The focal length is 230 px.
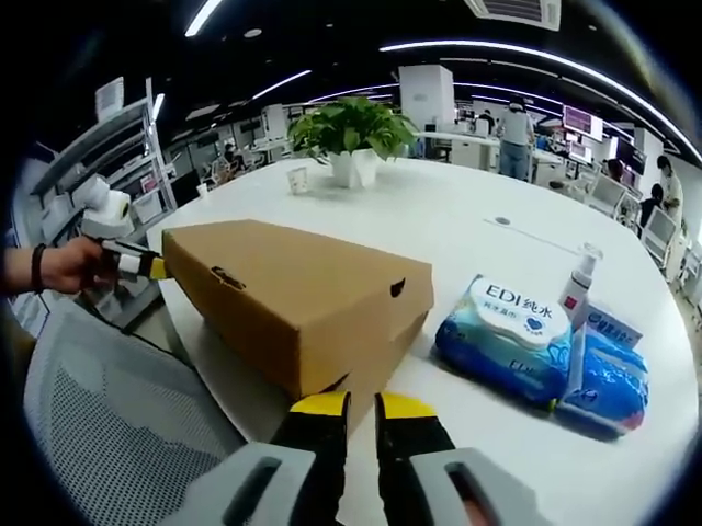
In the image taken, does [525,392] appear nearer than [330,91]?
Yes

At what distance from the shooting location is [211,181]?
3.556 metres

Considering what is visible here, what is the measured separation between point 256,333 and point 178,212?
4.493ft

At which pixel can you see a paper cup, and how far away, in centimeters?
[297,181], 68.9 centimeters

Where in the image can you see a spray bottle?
(579, 285)

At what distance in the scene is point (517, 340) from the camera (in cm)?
15.8

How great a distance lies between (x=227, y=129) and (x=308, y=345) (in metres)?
7.035

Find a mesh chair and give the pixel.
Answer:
(99,427)

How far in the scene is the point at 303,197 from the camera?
2.226ft

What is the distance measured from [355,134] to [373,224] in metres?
0.265

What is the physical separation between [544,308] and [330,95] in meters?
7.025

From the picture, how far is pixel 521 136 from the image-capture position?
5.615ft

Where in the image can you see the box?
(285, 301)

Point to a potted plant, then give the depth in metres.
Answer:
(351, 132), 0.504 metres

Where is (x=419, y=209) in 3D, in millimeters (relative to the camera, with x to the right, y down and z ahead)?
(138, -174, 519)

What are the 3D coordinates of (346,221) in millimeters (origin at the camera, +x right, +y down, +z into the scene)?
(-34, -134, 495)

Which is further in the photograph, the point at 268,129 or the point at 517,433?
the point at 268,129

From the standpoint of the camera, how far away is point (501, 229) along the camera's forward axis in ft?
1.397

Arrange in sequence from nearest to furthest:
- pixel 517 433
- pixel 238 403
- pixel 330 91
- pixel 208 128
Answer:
1. pixel 517 433
2. pixel 238 403
3. pixel 208 128
4. pixel 330 91

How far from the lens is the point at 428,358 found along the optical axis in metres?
0.225

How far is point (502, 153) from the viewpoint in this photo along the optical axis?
2.041 meters

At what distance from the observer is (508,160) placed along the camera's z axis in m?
2.010
